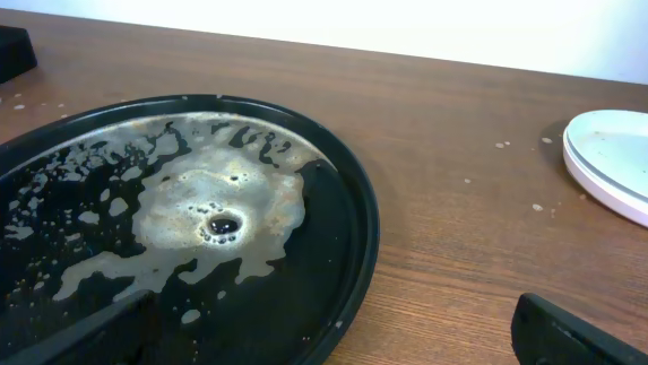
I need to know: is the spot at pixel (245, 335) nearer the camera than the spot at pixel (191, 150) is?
Yes
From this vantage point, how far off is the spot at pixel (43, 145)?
369 mm
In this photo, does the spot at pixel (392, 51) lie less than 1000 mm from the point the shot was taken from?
Yes
